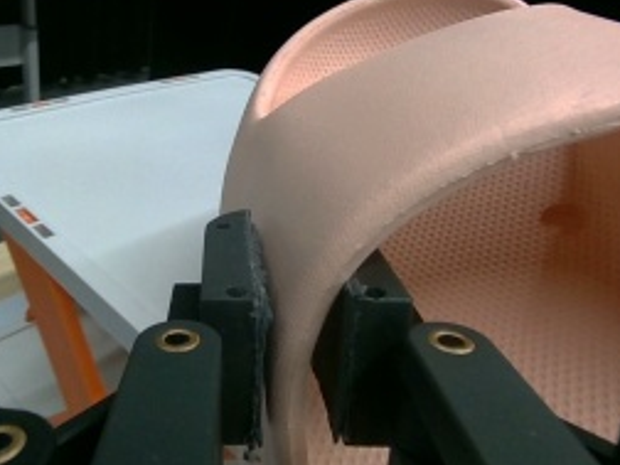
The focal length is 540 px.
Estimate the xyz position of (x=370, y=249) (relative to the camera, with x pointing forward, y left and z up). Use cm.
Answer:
(8.2, -0.9, -0.3)

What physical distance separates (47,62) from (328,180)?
2.52m

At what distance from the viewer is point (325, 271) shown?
0.08 m

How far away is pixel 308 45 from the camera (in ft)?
0.57

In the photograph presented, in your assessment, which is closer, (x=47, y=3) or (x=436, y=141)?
(x=436, y=141)

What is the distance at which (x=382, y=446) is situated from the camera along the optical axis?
0.08 m

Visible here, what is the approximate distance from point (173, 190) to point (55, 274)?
0.07 meters

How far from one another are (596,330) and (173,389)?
168mm

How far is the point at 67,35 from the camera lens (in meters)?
2.22

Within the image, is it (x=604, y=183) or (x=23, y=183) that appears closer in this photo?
(x=604, y=183)

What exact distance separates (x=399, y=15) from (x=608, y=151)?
0.256 feet

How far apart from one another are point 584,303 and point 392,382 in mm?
137

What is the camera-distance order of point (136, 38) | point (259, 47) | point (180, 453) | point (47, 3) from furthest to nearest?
point (136, 38)
point (47, 3)
point (259, 47)
point (180, 453)

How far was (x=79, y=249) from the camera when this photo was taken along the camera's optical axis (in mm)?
194

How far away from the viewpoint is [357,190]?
0.08 meters

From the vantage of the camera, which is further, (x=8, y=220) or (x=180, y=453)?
(x=8, y=220)

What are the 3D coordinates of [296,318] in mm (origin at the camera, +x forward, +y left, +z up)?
(83, 2, -13)

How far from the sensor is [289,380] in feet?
0.27

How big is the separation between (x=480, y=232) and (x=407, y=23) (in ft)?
0.25

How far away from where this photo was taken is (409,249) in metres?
0.19

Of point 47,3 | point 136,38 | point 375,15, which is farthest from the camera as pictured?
point 136,38

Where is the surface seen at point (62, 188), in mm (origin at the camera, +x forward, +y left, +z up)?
(226, 111, 20)

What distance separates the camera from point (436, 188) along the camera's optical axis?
0.260 ft
